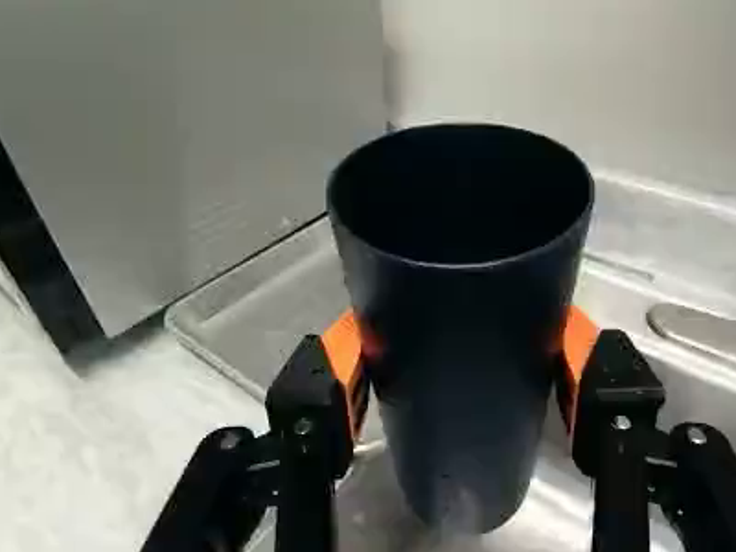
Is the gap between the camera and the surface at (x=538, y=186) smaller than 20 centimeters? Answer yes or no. yes
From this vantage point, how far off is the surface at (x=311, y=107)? Looks like 43.3 centimeters.
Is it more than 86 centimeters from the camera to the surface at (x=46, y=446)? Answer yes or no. no
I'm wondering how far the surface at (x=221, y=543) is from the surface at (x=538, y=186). About 14.1 centimeters.
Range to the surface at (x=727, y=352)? It's roughly 33.3 centimeters from the lens.
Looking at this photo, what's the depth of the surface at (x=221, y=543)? The surface at (x=221, y=543) sits about 12.3 centimeters away.
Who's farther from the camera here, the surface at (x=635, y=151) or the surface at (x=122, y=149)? My answer is the surface at (x=635, y=151).
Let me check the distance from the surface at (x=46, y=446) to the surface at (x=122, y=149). They're about 22.7 centimeters apart.
